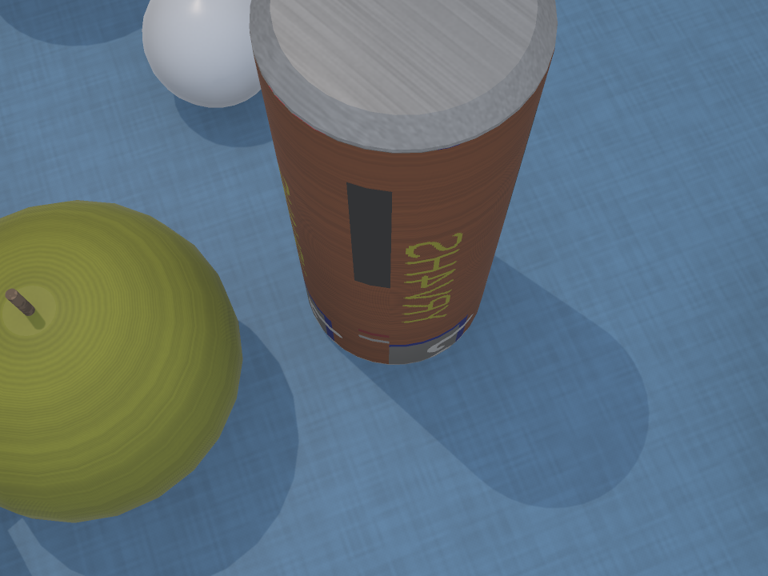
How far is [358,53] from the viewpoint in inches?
5.88

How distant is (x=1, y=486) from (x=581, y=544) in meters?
0.150

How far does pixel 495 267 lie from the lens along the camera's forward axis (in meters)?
0.281

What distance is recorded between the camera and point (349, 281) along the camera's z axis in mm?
209

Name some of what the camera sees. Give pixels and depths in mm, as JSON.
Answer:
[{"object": "can", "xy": [399, 154], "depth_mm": 149}]

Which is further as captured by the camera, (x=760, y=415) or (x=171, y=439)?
(x=760, y=415)

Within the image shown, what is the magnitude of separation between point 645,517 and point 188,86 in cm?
18.2

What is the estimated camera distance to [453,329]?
0.822ft

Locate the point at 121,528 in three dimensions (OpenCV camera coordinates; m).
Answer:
(-0.073, 0.067, 0.253)

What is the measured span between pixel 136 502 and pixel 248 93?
0.130 metres

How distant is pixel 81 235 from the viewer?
208 mm

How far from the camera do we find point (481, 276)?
0.228 meters

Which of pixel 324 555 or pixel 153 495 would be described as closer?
pixel 153 495

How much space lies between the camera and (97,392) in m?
0.196

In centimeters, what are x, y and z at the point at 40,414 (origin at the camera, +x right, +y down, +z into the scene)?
(-7.3, 2.7, 19.4)

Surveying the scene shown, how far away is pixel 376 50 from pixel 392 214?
33mm

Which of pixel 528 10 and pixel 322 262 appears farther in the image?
pixel 322 262

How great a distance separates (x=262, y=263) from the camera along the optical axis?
0.281m
